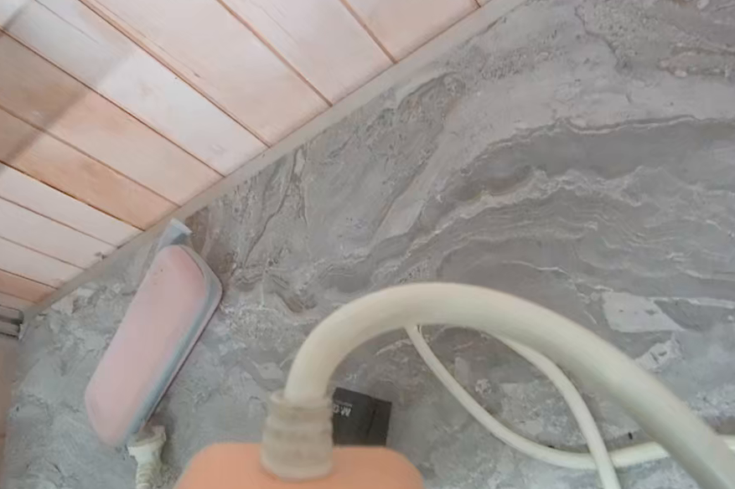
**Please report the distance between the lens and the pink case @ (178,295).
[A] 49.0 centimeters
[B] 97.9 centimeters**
[A]

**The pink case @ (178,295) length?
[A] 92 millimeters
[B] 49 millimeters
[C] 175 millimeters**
[C]

